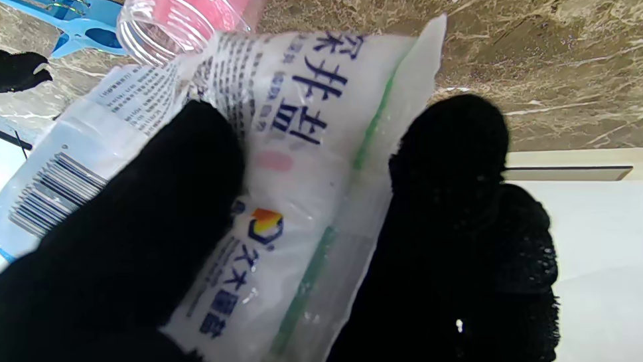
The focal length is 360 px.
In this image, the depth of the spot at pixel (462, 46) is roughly 0.324 metres.
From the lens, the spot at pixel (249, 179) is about 0.076 metres away.
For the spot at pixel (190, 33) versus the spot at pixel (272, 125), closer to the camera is the spot at pixel (272, 125).
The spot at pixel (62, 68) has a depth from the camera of 0.471 metres.
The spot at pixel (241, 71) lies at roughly 0.081 metres from the camera.
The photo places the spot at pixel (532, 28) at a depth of 0.296 metres.
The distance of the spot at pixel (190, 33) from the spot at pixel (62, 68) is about 0.418 metres.
